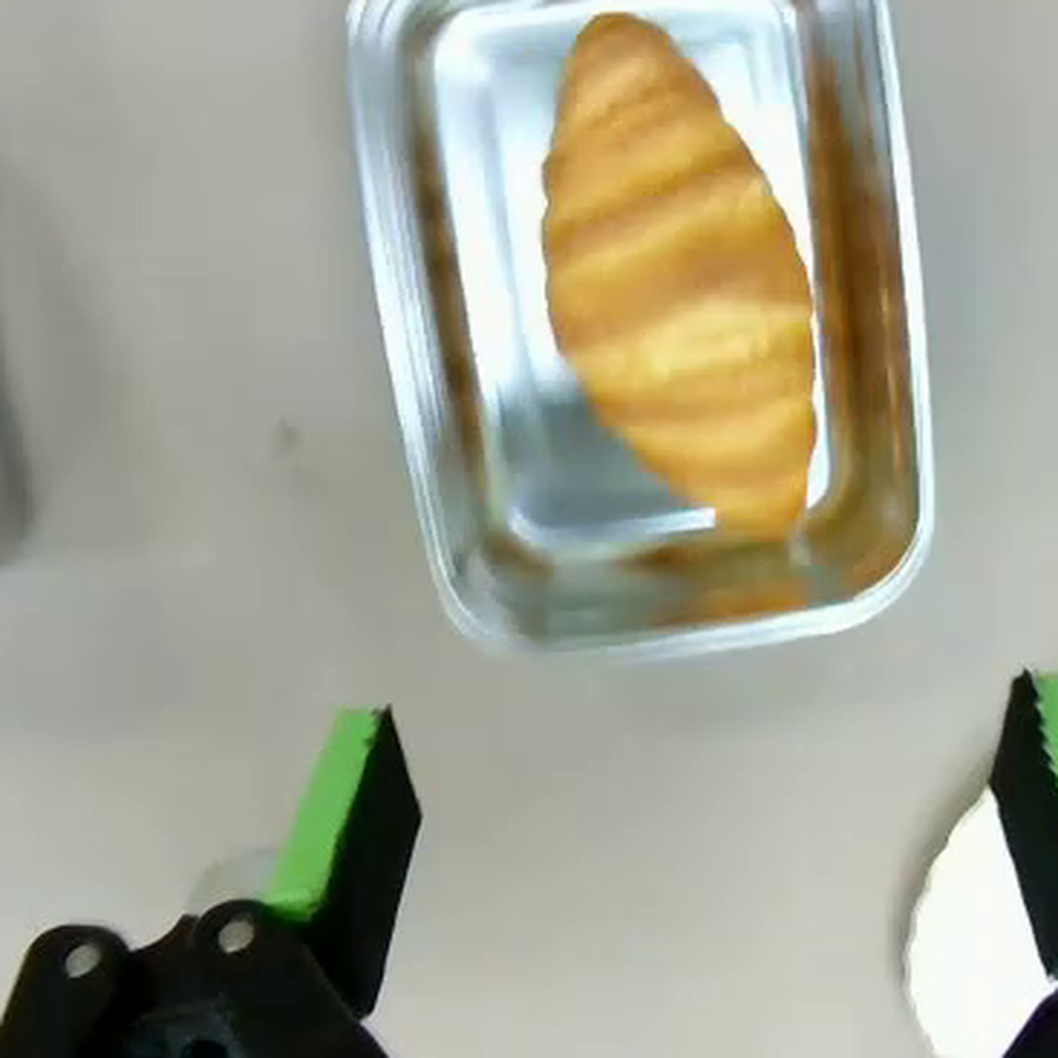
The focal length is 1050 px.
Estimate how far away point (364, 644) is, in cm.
32.1
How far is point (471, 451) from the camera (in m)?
0.293
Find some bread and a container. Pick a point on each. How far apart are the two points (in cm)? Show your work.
Bread: at (676, 281), depth ≈ 25.0 cm
Container: at (560, 549), depth ≈ 30.5 cm
Difference across the image ≈ 7.7 cm
Depth difference = 30.5 - 25.0 = 5.5 cm
Distance = sqrt(difference across the image^2 + depth difference^2) = sqrt(7.7^2 + 5.5^2) = 9.5 cm
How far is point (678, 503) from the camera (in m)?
0.308
